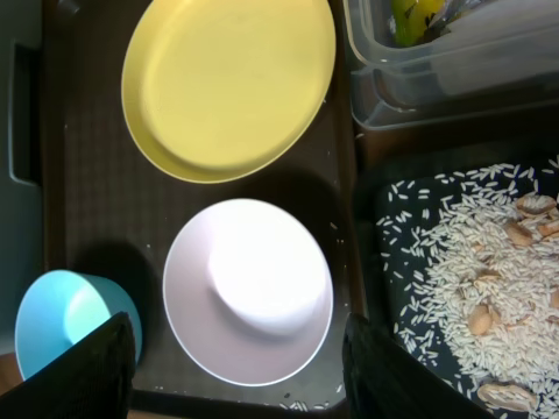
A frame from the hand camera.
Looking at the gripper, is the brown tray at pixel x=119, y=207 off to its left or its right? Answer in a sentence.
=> From the hand's current position, the brown tray is to the left.
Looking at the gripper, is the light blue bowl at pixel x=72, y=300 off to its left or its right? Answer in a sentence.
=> From the hand's current position, the light blue bowl is to the left.
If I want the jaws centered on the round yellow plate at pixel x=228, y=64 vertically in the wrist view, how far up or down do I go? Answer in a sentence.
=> For the arm to point straight at the round yellow plate, its up/down shift in the gripper's own frame is 5.0cm up.
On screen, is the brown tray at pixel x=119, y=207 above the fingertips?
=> Yes.
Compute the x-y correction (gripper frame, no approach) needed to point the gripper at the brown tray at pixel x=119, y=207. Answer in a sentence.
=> The sideways and vertical offset from the gripper's axis to the brown tray at pixel x=119, y=207 is 10.8cm to the left and 7.5cm down.
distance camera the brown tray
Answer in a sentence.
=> In camera coordinates, the brown tray has a depth of 35.2cm.
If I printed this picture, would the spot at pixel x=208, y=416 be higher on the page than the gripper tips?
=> No.
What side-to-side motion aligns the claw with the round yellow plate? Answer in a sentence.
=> Lining my fingers up with the round yellow plate takes a sideways move of 0.6cm to the left.
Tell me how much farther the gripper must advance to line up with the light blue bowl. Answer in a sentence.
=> Ignoring sideways offset, the light blue bowl is ahead of the fingertips along the gripper's pointing direction by 21.8cm.
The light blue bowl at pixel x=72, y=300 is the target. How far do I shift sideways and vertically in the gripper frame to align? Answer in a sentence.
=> To center the light blue bowl at pixel x=72, y=300 on the tool axis, the gripper moves 15.6cm to the left and 16.0cm down.
